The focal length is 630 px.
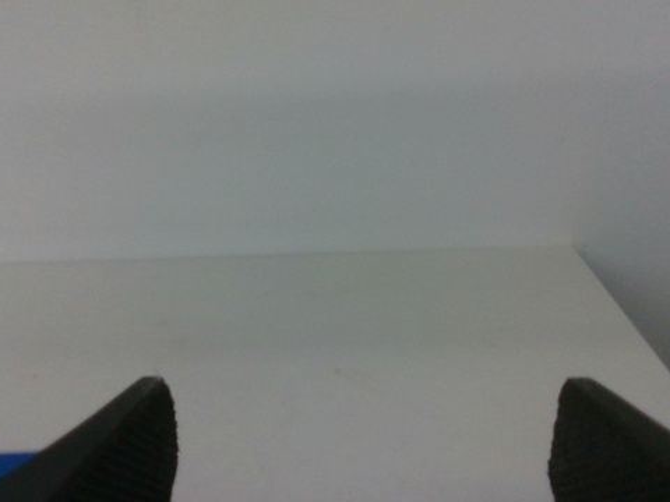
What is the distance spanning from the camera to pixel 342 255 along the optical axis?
67.4cm

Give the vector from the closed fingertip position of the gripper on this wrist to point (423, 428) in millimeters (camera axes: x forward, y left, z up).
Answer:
(283, -51, -80)

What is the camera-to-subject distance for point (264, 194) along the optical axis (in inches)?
25.61

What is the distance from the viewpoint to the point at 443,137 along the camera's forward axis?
62.4cm

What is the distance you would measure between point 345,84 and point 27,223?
0.365 metres

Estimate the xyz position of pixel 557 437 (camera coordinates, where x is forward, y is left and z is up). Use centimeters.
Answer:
(11.7, -4.1, -3.4)

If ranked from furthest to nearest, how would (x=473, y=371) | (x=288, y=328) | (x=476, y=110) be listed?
(x=476, y=110)
(x=288, y=328)
(x=473, y=371)

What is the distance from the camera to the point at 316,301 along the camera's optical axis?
0.578 metres

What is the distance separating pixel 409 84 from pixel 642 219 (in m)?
0.280

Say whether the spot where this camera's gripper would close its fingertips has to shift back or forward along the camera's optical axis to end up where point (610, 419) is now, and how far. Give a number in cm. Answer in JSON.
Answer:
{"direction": "back", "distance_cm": 2.2}

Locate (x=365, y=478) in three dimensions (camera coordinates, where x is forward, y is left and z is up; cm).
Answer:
(36.3, -1.7, -13.1)

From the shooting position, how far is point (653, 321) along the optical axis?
2.300 ft

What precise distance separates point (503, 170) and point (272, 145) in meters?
0.232

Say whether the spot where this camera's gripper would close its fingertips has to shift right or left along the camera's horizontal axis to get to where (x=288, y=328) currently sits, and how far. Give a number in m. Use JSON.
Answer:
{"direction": "left", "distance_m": 0.045}

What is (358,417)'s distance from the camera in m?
0.417

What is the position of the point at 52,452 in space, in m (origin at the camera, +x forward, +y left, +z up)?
(0.087, 0.039, -0.028)

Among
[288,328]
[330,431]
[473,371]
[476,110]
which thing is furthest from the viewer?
[476,110]

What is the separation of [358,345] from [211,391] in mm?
120

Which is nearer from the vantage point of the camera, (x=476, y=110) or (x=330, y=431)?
(x=330, y=431)

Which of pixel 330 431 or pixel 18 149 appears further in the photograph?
pixel 18 149

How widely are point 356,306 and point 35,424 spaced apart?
0.270 metres

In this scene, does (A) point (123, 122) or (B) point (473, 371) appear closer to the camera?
(B) point (473, 371)

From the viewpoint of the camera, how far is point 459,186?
64.5 cm

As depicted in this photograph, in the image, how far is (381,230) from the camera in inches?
26.18

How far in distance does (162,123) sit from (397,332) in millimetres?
312

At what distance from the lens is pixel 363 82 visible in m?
0.603

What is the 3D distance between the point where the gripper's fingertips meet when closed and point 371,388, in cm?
33.5
